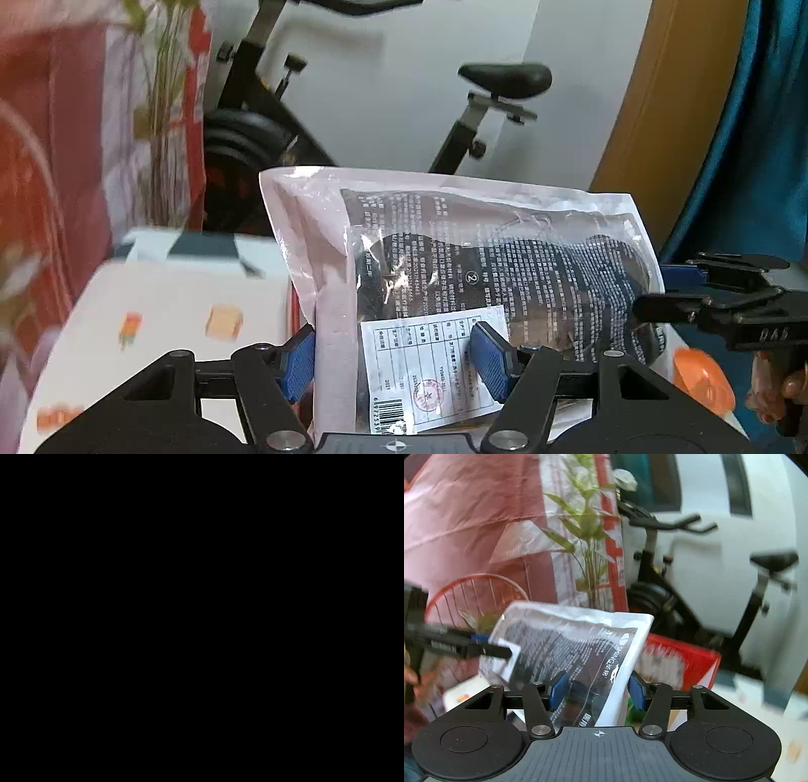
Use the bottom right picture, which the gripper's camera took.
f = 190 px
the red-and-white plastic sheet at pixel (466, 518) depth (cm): 36.5
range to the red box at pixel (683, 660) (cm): 36.0
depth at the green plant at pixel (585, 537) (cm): 69.3
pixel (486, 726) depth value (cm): 5.1
